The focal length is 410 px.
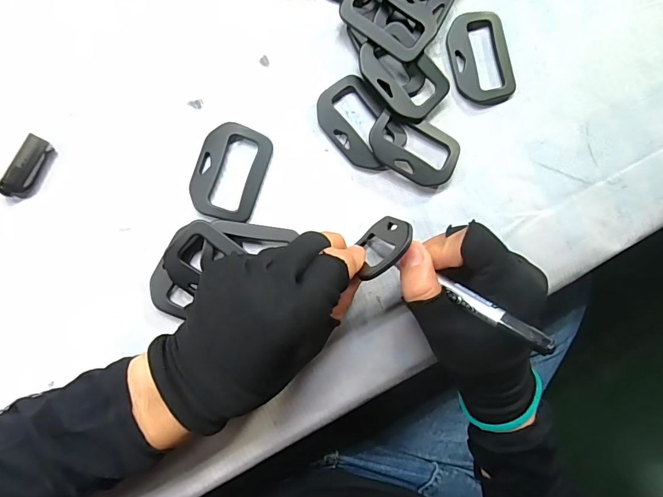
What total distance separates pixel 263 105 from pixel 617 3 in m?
0.269

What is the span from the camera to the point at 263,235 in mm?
267

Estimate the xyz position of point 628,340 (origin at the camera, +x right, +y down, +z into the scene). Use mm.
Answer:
(870, 271, 1171)

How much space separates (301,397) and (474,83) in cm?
24.3

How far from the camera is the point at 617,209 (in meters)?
0.292

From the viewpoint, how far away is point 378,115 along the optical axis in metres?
0.270

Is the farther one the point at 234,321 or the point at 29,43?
the point at 29,43

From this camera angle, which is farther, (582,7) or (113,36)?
(582,7)

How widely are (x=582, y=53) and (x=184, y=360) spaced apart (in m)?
0.333

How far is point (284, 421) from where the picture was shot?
0.269 meters

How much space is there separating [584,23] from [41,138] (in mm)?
372

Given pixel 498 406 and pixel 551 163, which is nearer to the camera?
pixel 498 406

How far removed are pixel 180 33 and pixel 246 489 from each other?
1.229 feet

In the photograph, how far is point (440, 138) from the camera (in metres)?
0.275

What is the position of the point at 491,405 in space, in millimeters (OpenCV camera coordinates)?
(97, 96, 246)

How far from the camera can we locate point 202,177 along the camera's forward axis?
26.4 centimetres

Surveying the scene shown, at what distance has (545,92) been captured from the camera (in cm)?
29.0

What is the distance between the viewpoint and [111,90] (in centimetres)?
26.6

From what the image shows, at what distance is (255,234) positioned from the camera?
26.6 cm

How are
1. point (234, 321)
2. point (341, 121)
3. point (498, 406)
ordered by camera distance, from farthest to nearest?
point (341, 121) → point (498, 406) → point (234, 321)

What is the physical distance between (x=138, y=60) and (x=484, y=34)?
0.762 feet

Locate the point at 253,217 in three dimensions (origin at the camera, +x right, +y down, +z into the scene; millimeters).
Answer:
(-50, -20, 268)

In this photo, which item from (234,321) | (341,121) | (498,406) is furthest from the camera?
(341,121)
